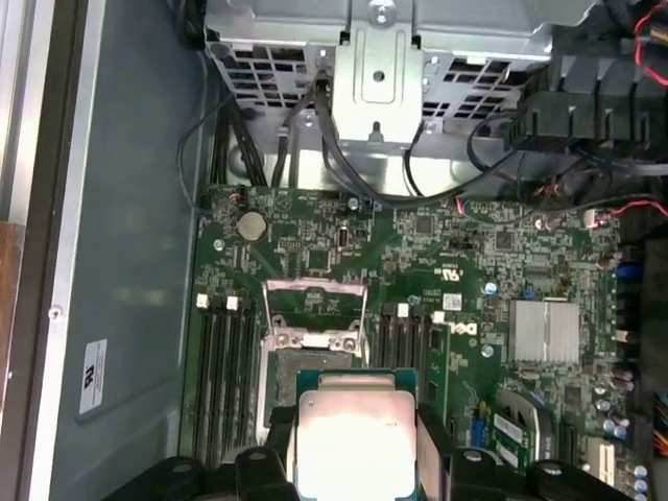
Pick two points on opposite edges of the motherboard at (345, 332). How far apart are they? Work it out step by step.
Actual size ≈ 30.2 cm
Edge pixels: (189, 322), (617, 352)
Size in pixels = √((617 − 189)² + (352 − 322)²) = 429 px
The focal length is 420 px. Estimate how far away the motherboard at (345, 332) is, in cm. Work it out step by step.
Depth = focal length × actual size / size in pixels = 420 × 30.2 / 429 = 29.6 cm
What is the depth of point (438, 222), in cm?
29.8
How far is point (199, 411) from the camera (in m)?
0.286
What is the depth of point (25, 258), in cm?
14.6
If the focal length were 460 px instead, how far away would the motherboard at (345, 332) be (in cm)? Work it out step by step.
Depth = focal length × actual size / size in pixels = 460 × 30.2 / 429 = 32.4 cm
